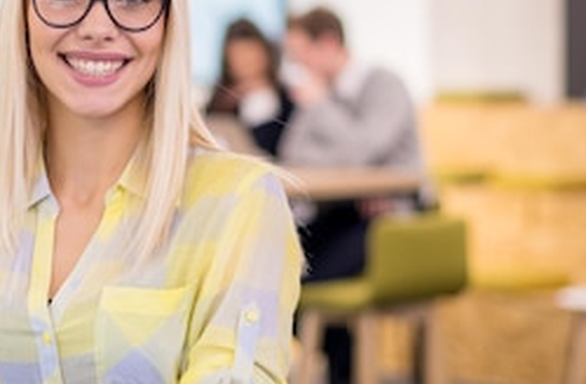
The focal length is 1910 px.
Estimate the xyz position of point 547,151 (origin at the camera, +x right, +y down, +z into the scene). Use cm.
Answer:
(125, -20, 951)

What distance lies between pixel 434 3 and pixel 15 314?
33.9 ft

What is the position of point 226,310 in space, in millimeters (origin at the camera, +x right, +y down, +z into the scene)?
(-63, 111, 1793)

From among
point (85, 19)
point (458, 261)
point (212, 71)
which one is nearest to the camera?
point (85, 19)

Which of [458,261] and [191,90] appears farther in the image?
[458,261]

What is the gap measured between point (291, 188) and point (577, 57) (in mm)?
10014

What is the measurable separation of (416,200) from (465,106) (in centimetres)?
326

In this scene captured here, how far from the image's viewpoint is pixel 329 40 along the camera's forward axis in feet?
23.7

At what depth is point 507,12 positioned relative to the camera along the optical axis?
11954 millimetres

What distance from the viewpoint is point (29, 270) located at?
1.86m

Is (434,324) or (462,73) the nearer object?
(434,324)

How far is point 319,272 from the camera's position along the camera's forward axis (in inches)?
268

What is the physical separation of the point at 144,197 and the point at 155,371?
0.17 metres

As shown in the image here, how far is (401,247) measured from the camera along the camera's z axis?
205 inches

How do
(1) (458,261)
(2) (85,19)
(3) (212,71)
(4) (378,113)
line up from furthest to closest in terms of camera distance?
(3) (212,71), (4) (378,113), (1) (458,261), (2) (85,19)

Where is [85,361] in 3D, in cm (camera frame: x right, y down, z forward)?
(-20, 16, 183)

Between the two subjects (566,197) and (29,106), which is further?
(566,197)

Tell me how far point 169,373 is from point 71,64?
31 centimetres

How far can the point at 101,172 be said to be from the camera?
1.90 m

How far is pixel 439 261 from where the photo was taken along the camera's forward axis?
535 cm

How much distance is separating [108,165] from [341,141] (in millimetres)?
5191

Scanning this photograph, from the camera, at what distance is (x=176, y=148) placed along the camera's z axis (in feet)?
6.01

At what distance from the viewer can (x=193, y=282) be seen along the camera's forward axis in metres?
1.82
